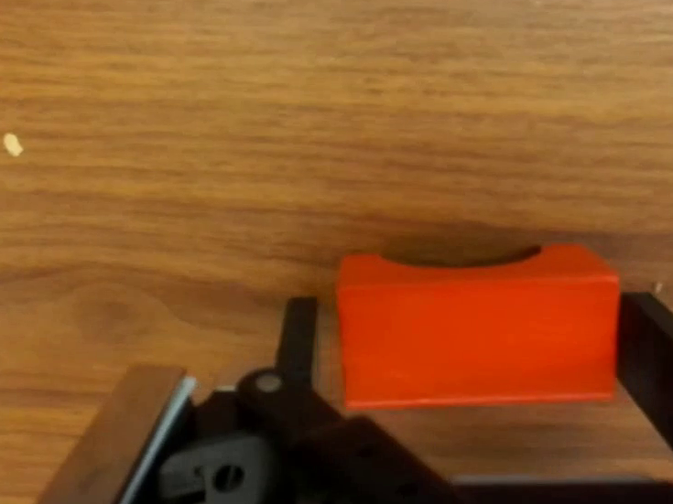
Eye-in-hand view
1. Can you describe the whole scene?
A bright red-orange block with a curved cutout sits between the dark fingers of a gripper. Beneath it is a brown surface with visible wood grain, and a small pale speck lies off to the left.
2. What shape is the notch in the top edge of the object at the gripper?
It is a shallow, curved arc.
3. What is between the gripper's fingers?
A red-orange block
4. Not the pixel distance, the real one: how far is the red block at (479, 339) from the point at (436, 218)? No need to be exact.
4 centimetres.
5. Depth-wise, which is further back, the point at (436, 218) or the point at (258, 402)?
The point at (436, 218).
